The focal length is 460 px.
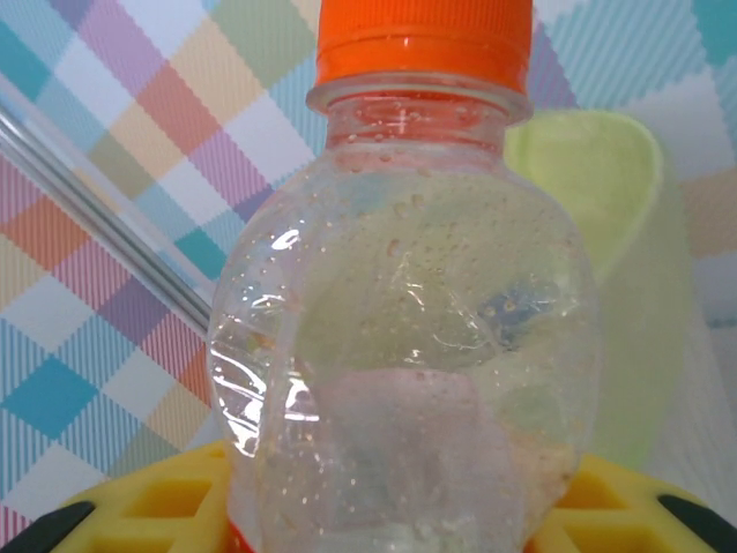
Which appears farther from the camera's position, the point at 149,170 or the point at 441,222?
the point at 149,170

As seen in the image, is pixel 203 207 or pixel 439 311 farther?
pixel 203 207

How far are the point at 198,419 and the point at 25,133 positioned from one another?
53.0 cm

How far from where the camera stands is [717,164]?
1.230 feet

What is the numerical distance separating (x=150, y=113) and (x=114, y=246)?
28.4 cm

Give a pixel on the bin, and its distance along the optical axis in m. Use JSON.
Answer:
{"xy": [600, 230], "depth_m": 0.349}

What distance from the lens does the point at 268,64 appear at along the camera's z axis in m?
0.460

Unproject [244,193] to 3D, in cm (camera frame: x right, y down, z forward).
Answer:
(-16.4, -11.0, 59.8)

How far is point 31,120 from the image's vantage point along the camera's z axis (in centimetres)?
65.3

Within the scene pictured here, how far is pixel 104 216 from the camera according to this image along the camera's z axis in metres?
0.729

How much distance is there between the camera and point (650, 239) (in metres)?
0.186

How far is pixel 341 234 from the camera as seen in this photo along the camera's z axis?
6.9cm

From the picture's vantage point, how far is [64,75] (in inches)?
22.50

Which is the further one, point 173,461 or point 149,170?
point 149,170

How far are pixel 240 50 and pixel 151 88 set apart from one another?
14.7 centimetres

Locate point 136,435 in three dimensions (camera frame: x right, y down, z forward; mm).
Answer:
(-370, 255, 713)

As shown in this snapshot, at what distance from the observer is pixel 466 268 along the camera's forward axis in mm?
71

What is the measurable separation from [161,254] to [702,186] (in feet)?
2.461
